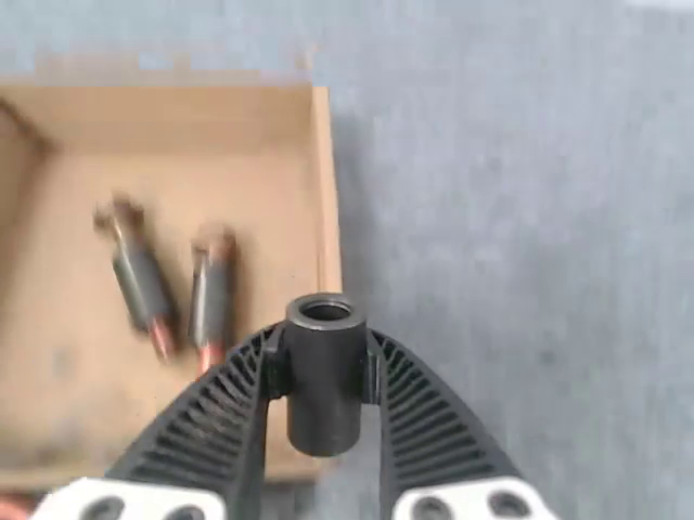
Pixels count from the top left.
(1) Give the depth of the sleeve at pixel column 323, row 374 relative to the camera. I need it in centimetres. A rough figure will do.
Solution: About 11cm.
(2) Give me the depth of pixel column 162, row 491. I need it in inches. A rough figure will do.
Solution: The depth is 3in.
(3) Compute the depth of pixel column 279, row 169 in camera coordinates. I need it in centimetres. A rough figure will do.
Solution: Depth: 25cm.
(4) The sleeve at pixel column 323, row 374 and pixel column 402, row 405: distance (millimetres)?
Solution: My estimate is 23mm.
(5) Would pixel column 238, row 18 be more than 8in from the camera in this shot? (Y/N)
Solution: Y
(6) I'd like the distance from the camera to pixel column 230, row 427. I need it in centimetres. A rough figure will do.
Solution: 9cm.
